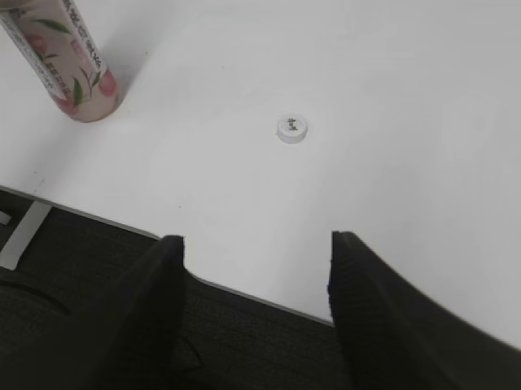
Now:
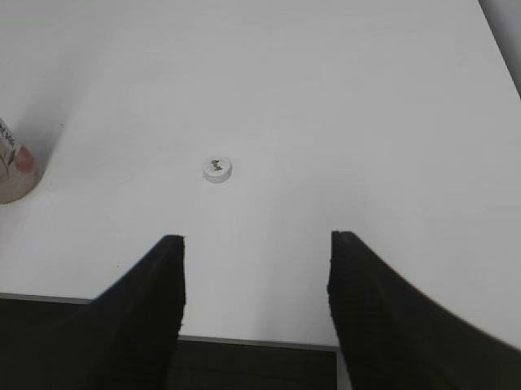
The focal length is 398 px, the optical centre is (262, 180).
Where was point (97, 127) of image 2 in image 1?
[180, 61]
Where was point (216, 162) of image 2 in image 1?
[292, 122]
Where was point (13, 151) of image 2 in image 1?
[98, 73]
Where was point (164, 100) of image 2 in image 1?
[250, 44]
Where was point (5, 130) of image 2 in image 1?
[94, 51]
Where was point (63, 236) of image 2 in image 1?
[133, 165]
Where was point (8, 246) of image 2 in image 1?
[82, 164]
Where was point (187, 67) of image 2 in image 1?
[280, 12]
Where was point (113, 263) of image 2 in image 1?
[175, 202]
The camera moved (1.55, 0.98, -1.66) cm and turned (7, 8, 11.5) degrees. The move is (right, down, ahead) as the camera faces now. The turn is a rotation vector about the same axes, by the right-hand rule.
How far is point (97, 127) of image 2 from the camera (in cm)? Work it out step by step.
Match in image 1: (180, 61)
Lens distortion: small
With the camera's turn undone = (180, 61) rotated by (-7, -8, -11.5) degrees = (105, 133)
Disparity in x = 105 - 97 = 8 px, too small to triangulate
Estimated depth ≈ 46.6 cm
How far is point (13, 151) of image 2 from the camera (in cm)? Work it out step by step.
Match in image 1: (98, 73)
Lens distortion: small
With the camera's turn undone = (98, 73) rotated by (-7, -8, -11.5) degrees = (18, 160)
Disparity in y = 160 - 151 = 9 px, too small to triangulate
Estimated depth ≈ 38.4 cm
